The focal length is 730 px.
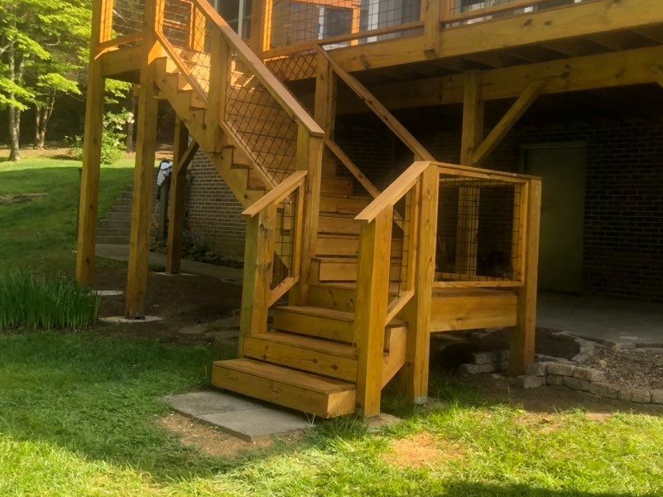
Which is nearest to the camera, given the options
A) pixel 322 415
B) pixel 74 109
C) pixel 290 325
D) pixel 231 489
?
pixel 231 489

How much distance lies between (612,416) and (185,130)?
8713mm

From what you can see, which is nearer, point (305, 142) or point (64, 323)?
point (305, 142)

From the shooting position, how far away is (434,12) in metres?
6.54

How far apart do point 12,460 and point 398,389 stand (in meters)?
2.39

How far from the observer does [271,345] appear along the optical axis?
17.0ft

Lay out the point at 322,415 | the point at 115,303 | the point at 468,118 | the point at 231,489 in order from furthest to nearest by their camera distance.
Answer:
the point at 115,303
the point at 468,118
the point at 322,415
the point at 231,489

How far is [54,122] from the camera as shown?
27.5 m

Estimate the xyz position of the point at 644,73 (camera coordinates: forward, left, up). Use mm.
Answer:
(5812, -2575, 1440)

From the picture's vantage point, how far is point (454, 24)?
752cm

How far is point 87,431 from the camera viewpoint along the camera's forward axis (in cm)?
411

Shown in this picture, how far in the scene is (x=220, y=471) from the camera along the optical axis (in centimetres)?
361

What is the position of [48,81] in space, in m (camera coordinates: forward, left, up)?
(21.23, 7.96, 4.73)

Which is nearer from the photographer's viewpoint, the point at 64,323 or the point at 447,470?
the point at 447,470

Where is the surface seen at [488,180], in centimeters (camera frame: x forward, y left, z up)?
(560, -122, 52)

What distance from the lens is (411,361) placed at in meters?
4.91

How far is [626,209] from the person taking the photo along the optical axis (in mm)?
9336

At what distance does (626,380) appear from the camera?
541 cm

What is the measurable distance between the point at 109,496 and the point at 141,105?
5719 millimetres

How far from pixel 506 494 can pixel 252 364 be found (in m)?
2.22

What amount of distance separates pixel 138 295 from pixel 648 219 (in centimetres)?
623

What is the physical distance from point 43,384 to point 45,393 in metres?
0.24

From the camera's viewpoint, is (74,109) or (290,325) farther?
(74,109)
